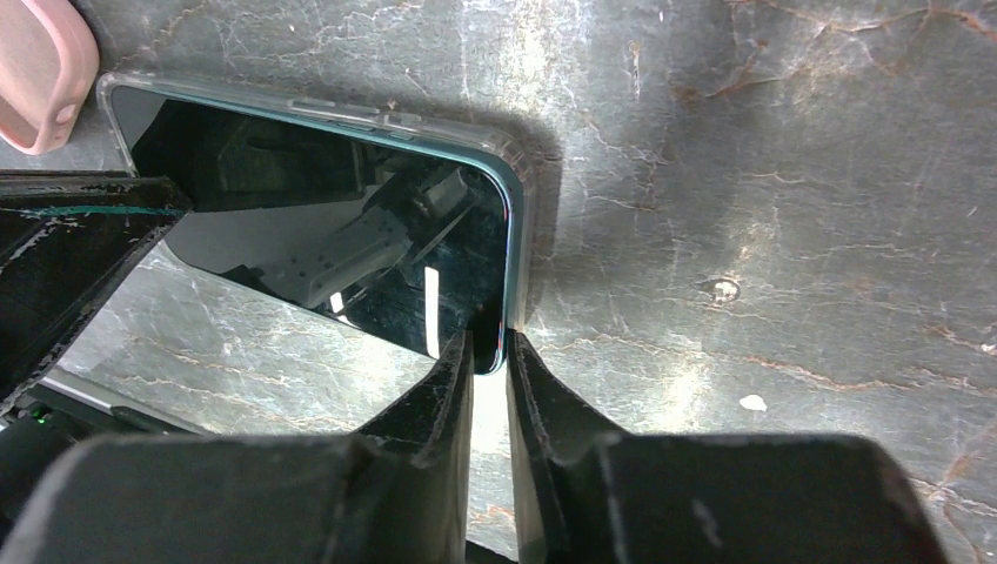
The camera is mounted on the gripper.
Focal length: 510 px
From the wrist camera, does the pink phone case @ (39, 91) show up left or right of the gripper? Left
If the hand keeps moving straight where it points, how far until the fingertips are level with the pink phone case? Approx. 93 millimetres
